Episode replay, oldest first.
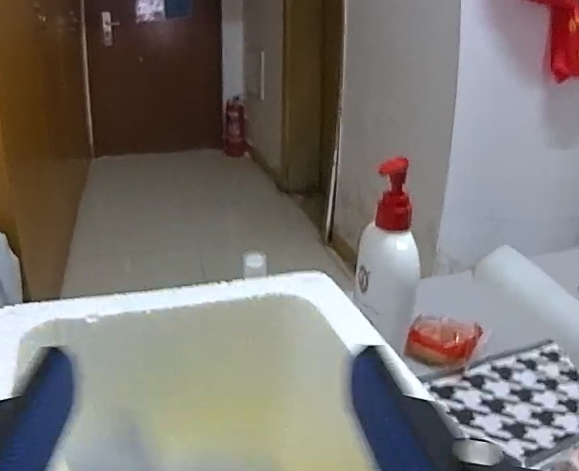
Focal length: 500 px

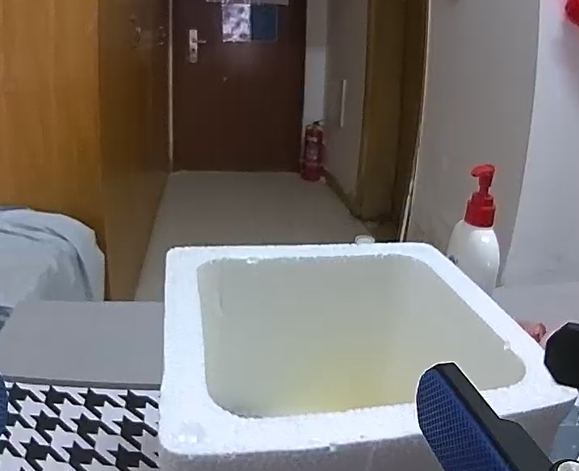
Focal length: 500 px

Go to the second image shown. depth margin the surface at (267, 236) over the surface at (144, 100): 1.8ft.
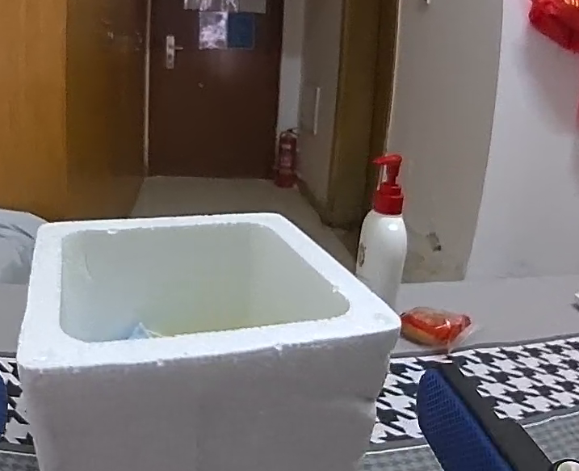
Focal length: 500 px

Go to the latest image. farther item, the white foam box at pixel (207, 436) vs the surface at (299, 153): The surface at (299, 153).
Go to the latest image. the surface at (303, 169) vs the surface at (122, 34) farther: The surface at (303, 169).
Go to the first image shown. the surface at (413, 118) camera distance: 5.3ft.
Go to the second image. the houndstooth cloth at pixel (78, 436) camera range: 1.1ft.
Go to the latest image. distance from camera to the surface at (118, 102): 7.4ft.
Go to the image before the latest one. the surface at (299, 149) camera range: 13.1ft.
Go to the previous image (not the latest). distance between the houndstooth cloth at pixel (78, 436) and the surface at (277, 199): 10.0ft.
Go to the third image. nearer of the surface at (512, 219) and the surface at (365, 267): The surface at (365, 267).
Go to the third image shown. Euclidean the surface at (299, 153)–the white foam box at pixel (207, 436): 12.2ft.
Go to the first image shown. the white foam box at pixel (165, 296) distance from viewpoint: 0.8ft.
